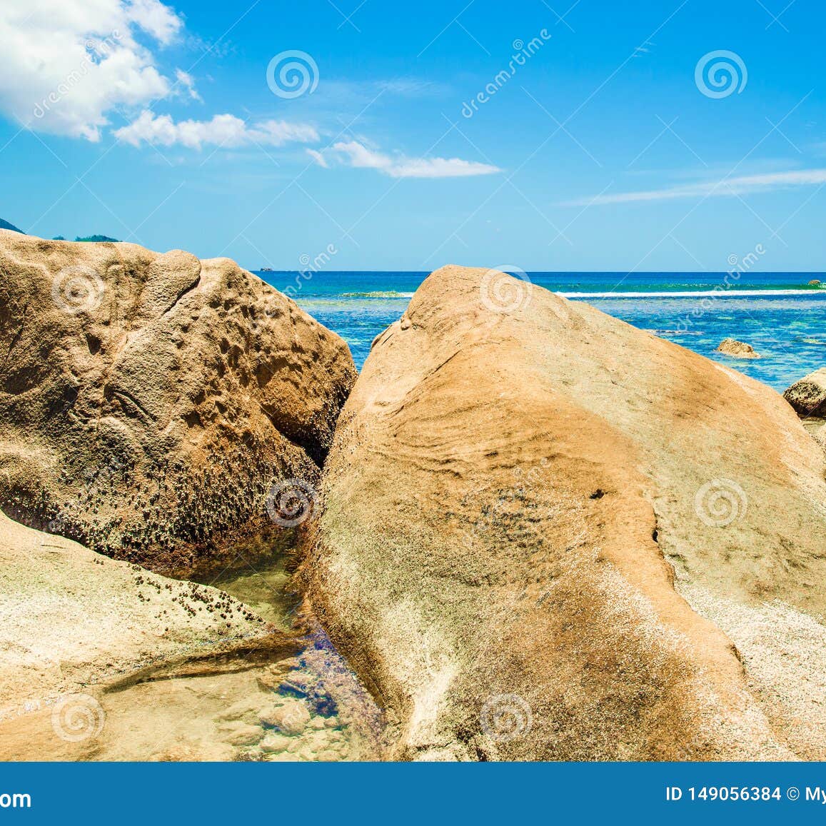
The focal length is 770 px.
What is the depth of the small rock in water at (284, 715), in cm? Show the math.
Edges: (258, 717), (310, 717)
Real size ≈ 35.7 cm
Size in the image = 310 − 258 = 52 px
Distance from the camera = focal length × real size ÷ size in the image = 770 × 35.7 ÷ 52 = 528.6 cm
